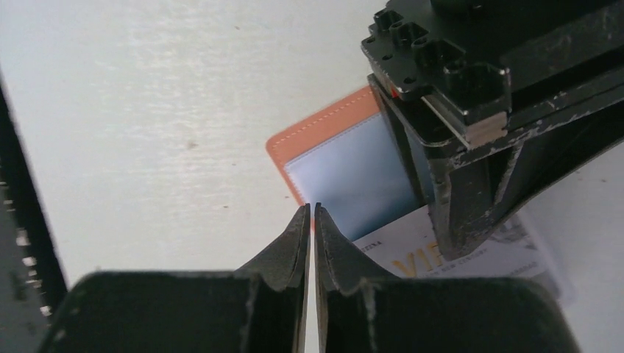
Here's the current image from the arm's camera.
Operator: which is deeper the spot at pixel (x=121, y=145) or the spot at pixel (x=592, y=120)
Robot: spot at pixel (x=121, y=145)
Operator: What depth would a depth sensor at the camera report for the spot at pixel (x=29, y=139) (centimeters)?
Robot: 15.9
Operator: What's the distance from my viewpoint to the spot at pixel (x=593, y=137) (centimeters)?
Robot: 10.0
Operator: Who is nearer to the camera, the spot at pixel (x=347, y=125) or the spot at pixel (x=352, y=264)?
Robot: spot at pixel (x=352, y=264)
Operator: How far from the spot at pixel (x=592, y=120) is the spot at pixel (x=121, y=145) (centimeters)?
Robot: 19.6
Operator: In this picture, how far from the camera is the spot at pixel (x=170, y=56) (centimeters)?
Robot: 14.7
